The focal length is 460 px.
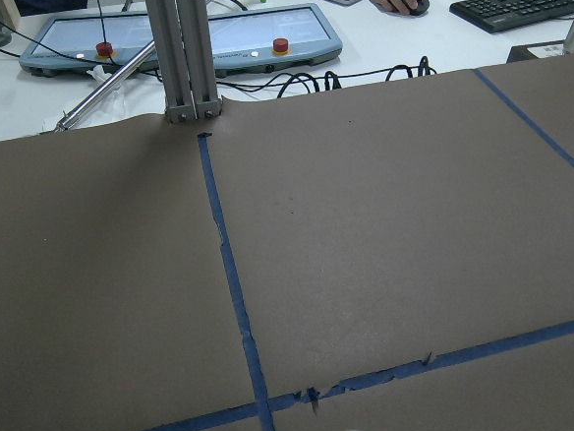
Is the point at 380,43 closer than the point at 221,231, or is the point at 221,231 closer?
the point at 221,231

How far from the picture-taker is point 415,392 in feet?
1.169

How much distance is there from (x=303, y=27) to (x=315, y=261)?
2.286 feet

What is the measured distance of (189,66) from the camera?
53.6 cm

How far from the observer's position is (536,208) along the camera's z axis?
52.0 cm

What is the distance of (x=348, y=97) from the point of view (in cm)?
67.3

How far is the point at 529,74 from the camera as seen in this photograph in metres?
0.707

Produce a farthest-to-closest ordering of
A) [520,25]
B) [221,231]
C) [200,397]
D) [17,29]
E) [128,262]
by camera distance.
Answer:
[520,25] > [17,29] > [221,231] > [128,262] > [200,397]

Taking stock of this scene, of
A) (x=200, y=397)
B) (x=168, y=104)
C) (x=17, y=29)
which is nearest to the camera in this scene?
(x=200, y=397)

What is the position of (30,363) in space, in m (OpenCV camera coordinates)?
(-0.201, 0.116, 0.353)

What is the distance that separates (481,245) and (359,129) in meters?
0.229

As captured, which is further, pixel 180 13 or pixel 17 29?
pixel 17 29

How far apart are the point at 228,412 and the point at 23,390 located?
15.7 centimetres

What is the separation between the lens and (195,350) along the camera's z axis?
370mm

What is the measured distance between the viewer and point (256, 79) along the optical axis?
87.7 centimetres

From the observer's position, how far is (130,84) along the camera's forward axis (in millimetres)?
857

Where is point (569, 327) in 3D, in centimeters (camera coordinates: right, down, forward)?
(25.1, 9.9, 40.8)

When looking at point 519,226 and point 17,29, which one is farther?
point 17,29

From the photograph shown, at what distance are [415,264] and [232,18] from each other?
76.3 cm

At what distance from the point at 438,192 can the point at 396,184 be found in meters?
0.049

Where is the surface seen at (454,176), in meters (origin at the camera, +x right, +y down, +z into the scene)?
(0.202, -0.047, 0.557)

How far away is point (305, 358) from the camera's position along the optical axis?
371 mm

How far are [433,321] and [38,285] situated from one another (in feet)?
1.165
